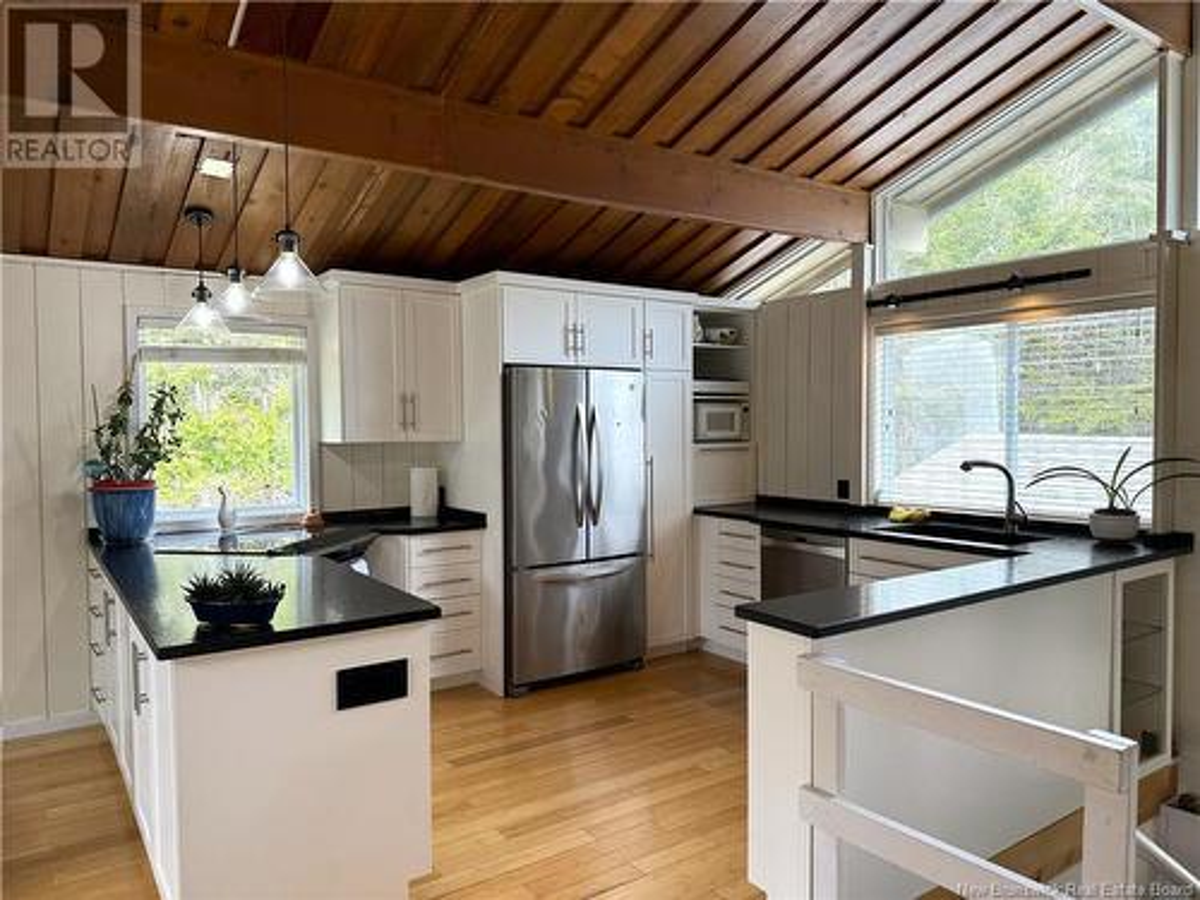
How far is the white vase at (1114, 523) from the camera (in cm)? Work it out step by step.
Endpoints: (1088, 525), (1140, 525)
Physical size ≈ 21.1 cm
Apparent size = 1140 − 1088 = 52 px
Focal length ≈ 820 px
Distance from the camera = focal length × physical size ÷ apparent size = 820 × 21.1 ÷ 52 = 332.7 cm
